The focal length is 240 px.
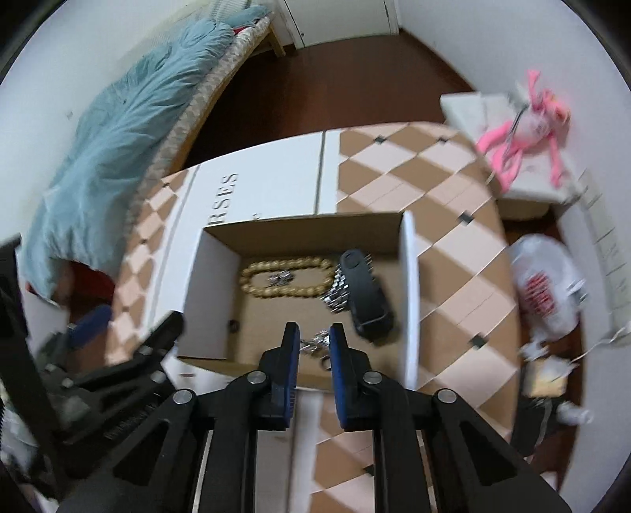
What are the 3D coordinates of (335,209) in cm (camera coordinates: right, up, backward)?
(2.4, 6.4, -25.6)

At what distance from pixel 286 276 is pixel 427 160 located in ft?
0.689

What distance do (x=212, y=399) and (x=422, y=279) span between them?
192 mm

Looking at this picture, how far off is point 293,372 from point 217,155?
1.299m

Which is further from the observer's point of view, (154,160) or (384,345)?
(154,160)

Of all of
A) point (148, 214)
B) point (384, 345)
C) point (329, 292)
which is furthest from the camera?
point (148, 214)

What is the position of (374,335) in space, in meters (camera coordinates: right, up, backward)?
(0.046, -0.050, -0.174)

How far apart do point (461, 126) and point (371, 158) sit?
1.781 feet

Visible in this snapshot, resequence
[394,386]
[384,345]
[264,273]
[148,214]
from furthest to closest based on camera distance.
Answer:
[148,214], [264,273], [384,345], [394,386]

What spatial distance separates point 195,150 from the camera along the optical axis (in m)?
1.203

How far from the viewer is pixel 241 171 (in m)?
0.326

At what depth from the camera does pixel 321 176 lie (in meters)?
0.278

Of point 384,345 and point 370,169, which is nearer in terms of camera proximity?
point 384,345

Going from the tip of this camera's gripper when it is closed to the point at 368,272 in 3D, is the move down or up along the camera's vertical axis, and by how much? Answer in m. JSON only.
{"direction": "up", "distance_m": 0.034}

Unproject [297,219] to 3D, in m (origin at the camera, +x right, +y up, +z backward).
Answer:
(-0.012, 0.037, -0.183)

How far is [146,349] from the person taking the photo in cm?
11.0

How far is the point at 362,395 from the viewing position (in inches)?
3.01

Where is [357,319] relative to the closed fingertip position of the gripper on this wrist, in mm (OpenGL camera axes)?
(29, 1, -36)

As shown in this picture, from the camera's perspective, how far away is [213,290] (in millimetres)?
221

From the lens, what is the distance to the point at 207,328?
0.210 m

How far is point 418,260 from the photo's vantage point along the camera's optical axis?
212 mm

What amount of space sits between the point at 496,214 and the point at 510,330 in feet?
0.400

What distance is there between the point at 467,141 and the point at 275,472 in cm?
44.4

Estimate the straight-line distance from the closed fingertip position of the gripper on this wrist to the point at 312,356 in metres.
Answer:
0.089

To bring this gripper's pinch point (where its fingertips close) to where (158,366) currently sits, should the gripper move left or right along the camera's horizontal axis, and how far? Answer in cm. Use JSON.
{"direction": "left", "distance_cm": 8.6}

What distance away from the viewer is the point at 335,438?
17.7 centimetres

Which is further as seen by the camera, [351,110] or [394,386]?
[351,110]
